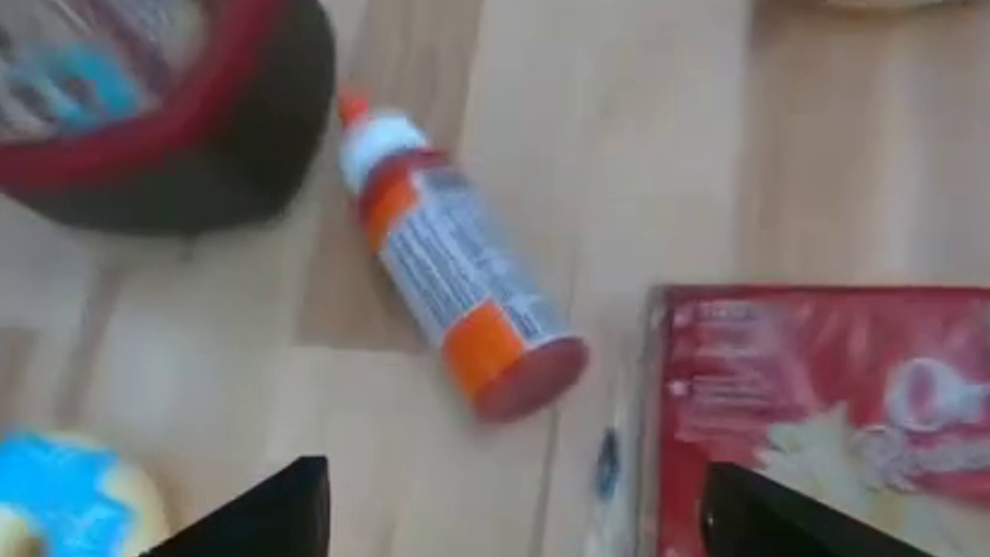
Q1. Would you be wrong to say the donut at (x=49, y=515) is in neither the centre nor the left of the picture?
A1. Yes.

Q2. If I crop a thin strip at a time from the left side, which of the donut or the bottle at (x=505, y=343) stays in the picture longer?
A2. The bottle.

